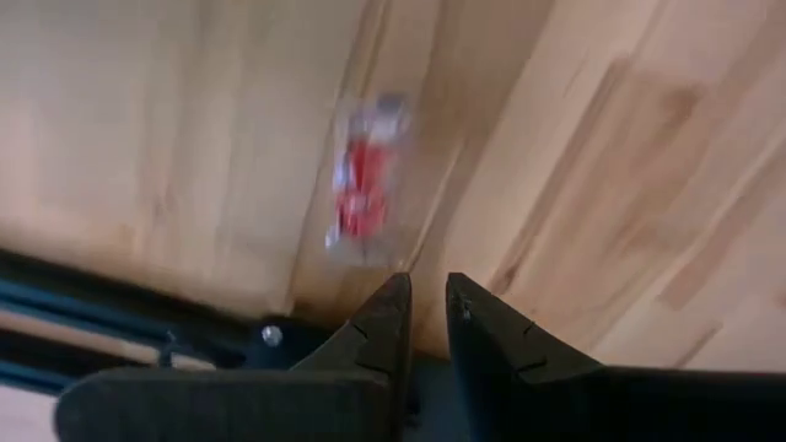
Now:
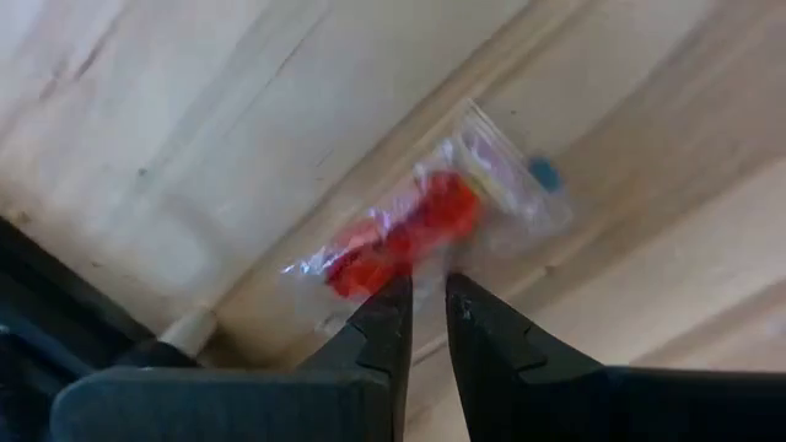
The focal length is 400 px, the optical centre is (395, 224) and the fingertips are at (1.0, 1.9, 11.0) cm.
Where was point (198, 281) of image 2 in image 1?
[271, 278]
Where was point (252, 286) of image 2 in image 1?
[303, 263]
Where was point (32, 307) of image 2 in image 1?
[199, 330]
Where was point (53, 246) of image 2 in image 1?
[193, 296]
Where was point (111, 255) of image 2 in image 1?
[221, 287]
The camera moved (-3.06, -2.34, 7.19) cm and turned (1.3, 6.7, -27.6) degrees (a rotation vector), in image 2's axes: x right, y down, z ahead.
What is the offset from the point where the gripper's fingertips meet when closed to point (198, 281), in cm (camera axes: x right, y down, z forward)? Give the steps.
In image 1: (271, 278)
Lens distortion: small
Without the rotation = (271, 278) rotated by (-1.3, -6.7, 27.6) degrees = (205, 211)
Parallax in y = 211 - 281 = -70 px
Pixels from centre = 211 - 224 = -13 px
Depth = (focal length × move down - pixels from centre × move ahead) / parallax = (400 × (-2.34) - (-13) × 7.19) / (-70) = (-936 - (-93.47)) / (-70) = -842.53 / (-70) = 12.0 cm
Right of the camera = (x - centre x) × depth / focal length = (198 - 395) × 12.0 / 400 = -5.9 cm
Down from the camera = (y - centre y) × depth / focal length = (281 - 224) × 12.0 / 400 = 1.7 cm
From the fingertips = (right, down, depth) - fingertips = (-5.9, 1.7, 12.0) - (1.0, 1.9, 11.0) = (-6.9, -0.2, 1.0) cm
Is that point where the fingertips would close? no
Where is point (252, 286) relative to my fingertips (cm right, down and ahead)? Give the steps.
In image 1: (303, 263)
Lens distortion: small
Without the rotation = (303, 263) rotated by (-1.3, -6.7, 27.6) degrees = (244, 213)
Parallax in y = 213 - 286 = -73 px
Pixels from centre = 213 - 224 = -11 px
Depth = (focal length × move down - pixels from centre × move ahead) / parallax = (400 × (-2.34) - (-11) × 7.19) / (-73) = (-936 - (-79.09)) / (-73) = -856.91 / (-73) = 11.7 cm
Right of the camera = (x - centre x) × depth / focal length = (252 - 395) × 11.7 / 400 = -4.2 cm
Down from the camera = (y - centre y) × depth / focal length = (286 - 224) × 11.7 / 400 = 1.8 cm
From the fingertips = (right, down, depth) - fingertips = (-4.2, 1.8, 11.7) - (1.0, 1.9, 11.0) = (-5.2, -0.1, 0.7) cm
Is that point where the fingertips would close? no
